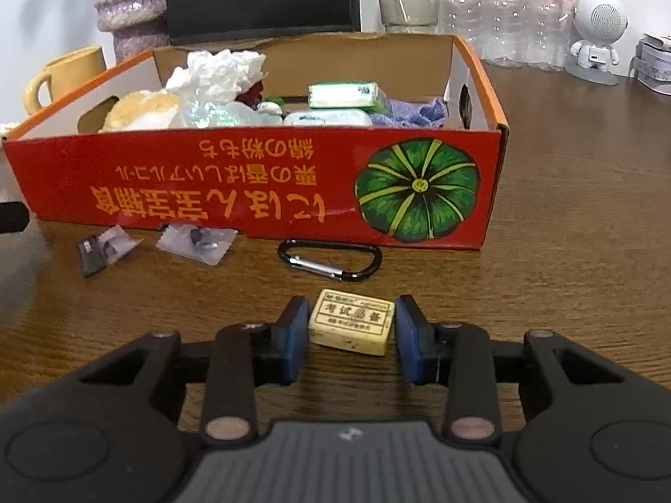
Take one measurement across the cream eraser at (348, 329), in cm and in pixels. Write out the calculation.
Physical size ≈ 2.2 cm
Opposite edges: (345, 350), (356, 294)
Size in pixels = sqrt((356 - 345)^2 + (350 - 294)^2) = 57 px
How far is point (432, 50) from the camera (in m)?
0.371
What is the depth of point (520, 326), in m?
0.173
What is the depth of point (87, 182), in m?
0.225
